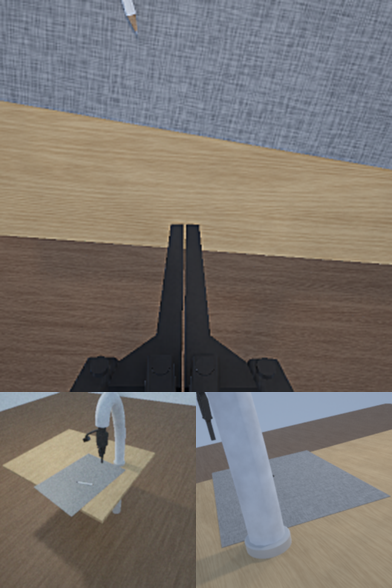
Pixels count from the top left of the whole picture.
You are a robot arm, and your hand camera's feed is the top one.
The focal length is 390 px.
how far is the spot at pixel [302, 162] from the spot at pixel [40, 211] in real life Answer: 24.6 centimetres
The spot at pixel [40, 211] vs the spot at pixel [3, 339]: is the first one farther from the camera? Answer: nope
How far is the spot at pixel [3, 339] located from the spot at pixel [110, 145]? Answer: 140.8 centimetres
